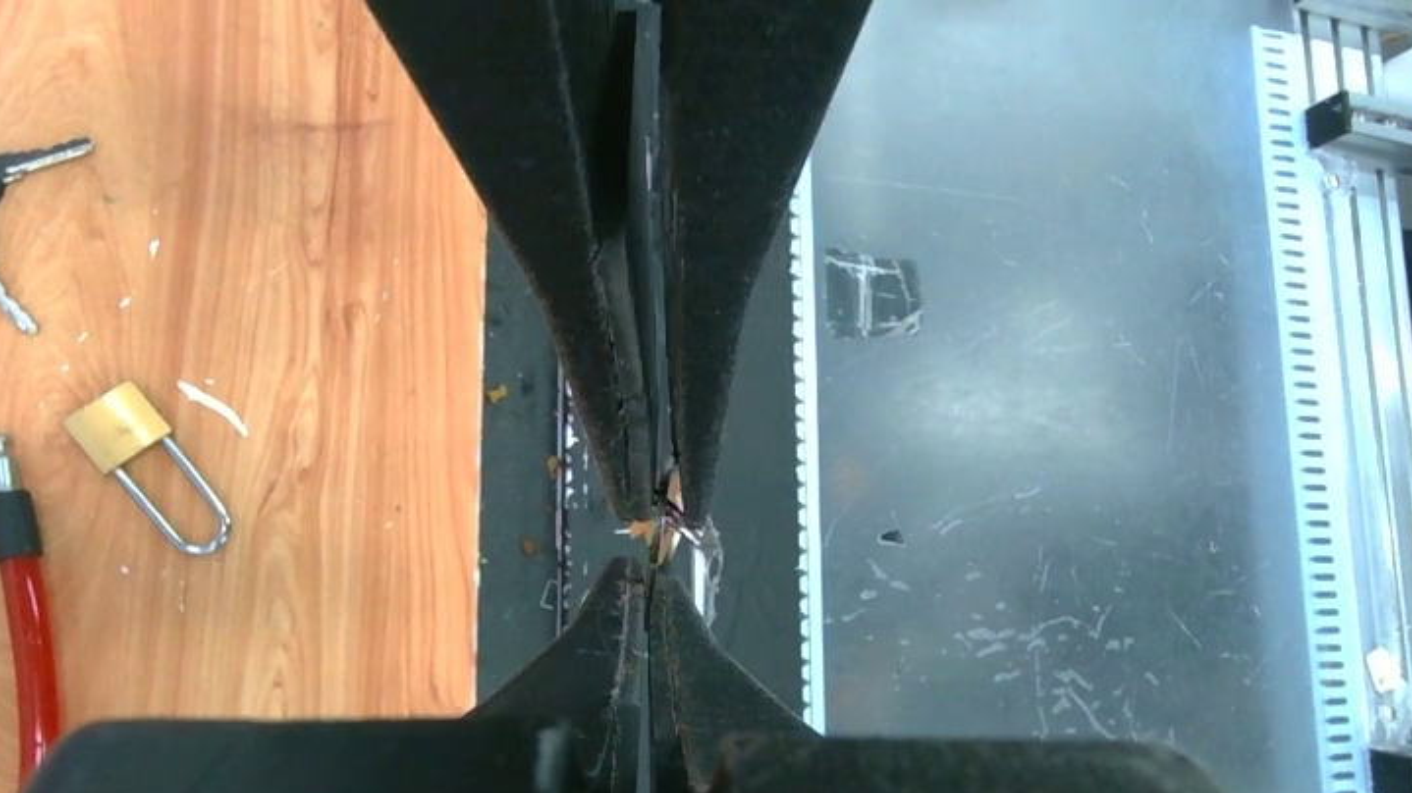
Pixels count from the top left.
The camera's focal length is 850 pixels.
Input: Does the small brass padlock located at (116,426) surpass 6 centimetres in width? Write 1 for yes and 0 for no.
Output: 0
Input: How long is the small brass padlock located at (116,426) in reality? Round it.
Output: Roughly 7 centimetres.
